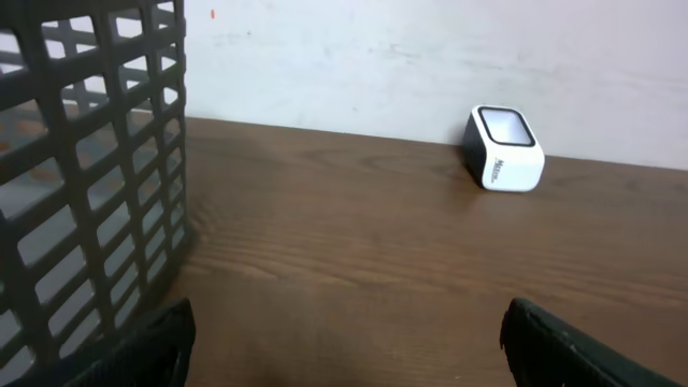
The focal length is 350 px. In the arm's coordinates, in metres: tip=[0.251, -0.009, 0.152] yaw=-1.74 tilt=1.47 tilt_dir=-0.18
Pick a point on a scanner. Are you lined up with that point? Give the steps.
Scanner: pixel (504, 148)
Spot straight below the gripper: below the image
Error right in the image ≈ 0.230 m
Error up in the image ≈ 0.371 m
Image right, in the arm's axes = (cos(yaw), sin(yaw)) = (cos(-1.74), sin(-1.74)) = (-0.168, -0.986)
Image up, in the arm's axes = (-sin(yaw), cos(yaw)) = (0.986, -0.168)
Move = error right × image right + error up × image up = 0.230 × (-0.168, -0.986) + 0.371 × (0.986, -0.168) = (0.327, -0.289) m
New position = tip + move = (0.251, -0.009) + (0.327, -0.289) = (0.578, -0.298) m
Distance to move = √(0.327² + (-0.289)²) = 0.436 m
Lined up (within 0.02 m)? 0.436 ≥ 0.02, so no
